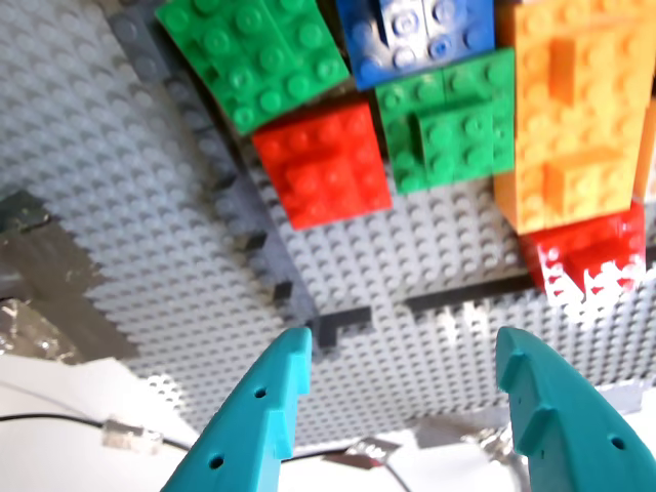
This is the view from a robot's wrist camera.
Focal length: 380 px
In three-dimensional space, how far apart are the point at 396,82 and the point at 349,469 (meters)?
around 0.268 meters
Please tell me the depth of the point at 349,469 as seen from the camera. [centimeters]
around 28.0 centimeters
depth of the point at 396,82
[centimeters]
around 8.6 centimeters
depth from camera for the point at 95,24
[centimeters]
around 10.1 centimeters
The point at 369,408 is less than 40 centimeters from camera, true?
yes
